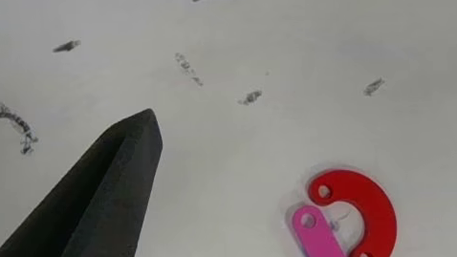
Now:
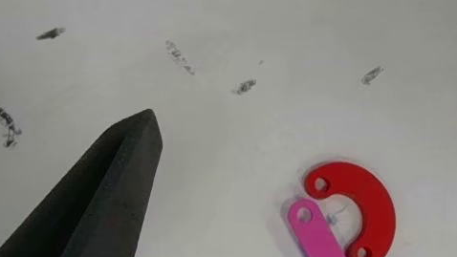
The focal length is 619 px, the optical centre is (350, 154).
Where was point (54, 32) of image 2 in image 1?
[70, 44]
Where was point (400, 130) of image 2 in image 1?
[401, 139]
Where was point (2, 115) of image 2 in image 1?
[19, 123]
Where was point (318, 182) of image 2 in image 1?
[322, 189]
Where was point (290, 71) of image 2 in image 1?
[294, 82]
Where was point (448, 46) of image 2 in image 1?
[448, 59]
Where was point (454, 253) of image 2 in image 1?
out of view
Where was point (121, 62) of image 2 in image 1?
[133, 73]
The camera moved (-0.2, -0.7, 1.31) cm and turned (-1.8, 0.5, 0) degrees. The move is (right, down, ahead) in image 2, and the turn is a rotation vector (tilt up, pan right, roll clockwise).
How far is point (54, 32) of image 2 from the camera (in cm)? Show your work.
Same point in image 1: (70, 44)
Lens distortion: small
Corrected for the turn = (70, 44) rotated by (1.8, -0.5, 0) degrees = (62, 23)
Shift in y = 23 − 32 = -9 px, too small to triangulate
Depth by eye ≈ 35.3 cm
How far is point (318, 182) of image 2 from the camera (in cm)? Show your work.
Same point in image 1: (322, 189)
Lens distortion: small
Corrected for the turn = (322, 189) rotated by (1.8, -0.5, 0) degrees = (317, 170)
Shift in y = 170 − 182 = -12 px
Pixels from centre = 170 − 154 = 16 px
Depth = (focal length × move down − pixels from centre × move ahead) ÷ shift = (619 × (-0.7) − 16 × 1.31) ÷ (-12) = (-433.3 − 20.96) ÷ (-12) = -454.26 ÷ (-12) = 37.9 cm
